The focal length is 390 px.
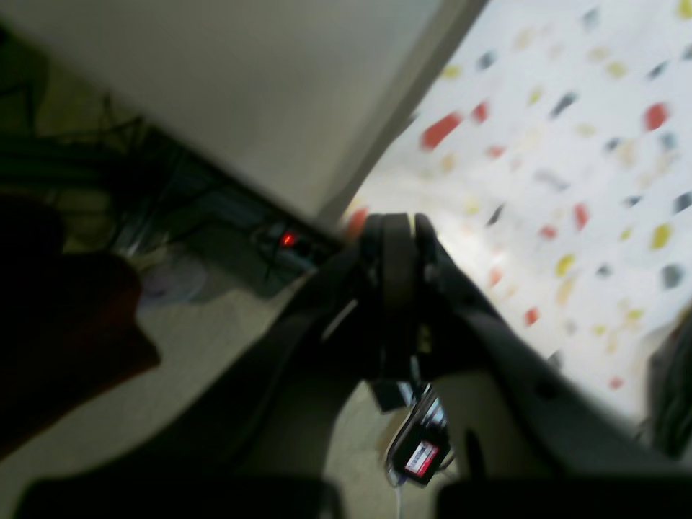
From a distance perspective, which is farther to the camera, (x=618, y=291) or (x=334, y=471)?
(x=334, y=471)

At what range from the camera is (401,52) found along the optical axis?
17.8cm

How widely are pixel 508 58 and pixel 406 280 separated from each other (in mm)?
135

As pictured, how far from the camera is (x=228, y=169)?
187 mm

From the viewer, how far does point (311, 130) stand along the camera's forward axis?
0.600ft

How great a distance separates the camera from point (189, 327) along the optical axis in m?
0.999

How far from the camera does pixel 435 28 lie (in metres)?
0.175

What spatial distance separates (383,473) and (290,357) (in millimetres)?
1139

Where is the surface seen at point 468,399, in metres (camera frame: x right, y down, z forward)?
(0.025, 0.029, 0.077)

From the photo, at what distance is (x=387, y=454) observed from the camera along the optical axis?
1.021 metres

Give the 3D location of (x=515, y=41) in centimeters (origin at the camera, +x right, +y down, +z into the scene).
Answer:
(7.7, -9.9, 16.9)

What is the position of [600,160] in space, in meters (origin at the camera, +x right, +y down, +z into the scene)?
(0.128, -0.050, 0.183)

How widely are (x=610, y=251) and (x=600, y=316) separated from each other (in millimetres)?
35

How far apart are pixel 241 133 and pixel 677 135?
21.6 cm

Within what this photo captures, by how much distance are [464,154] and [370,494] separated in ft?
3.705

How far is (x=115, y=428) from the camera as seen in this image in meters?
1.032

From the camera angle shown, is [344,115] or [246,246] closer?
[344,115]

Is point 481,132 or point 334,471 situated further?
point 334,471

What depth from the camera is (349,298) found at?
0.296 ft

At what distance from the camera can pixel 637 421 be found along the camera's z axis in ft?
0.613

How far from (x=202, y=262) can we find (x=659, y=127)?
94.1 centimetres
